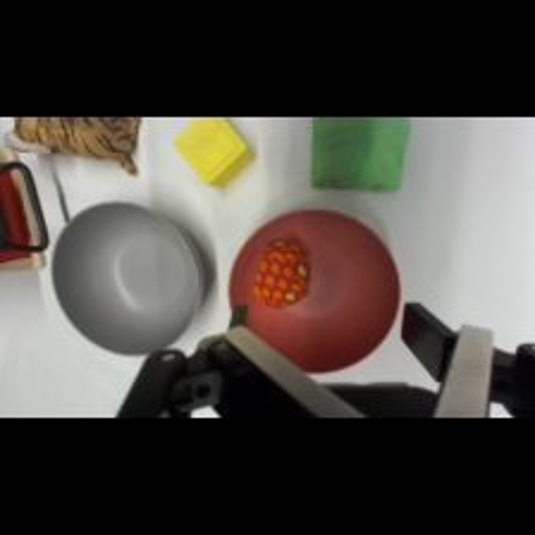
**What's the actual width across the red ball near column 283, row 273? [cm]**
5.7

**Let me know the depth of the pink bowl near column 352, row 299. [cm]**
33.5

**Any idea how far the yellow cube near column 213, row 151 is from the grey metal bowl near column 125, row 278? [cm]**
20.5

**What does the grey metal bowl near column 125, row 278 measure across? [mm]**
169

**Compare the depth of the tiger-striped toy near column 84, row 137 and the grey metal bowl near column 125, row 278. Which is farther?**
grey metal bowl

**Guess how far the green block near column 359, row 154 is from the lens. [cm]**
27.1

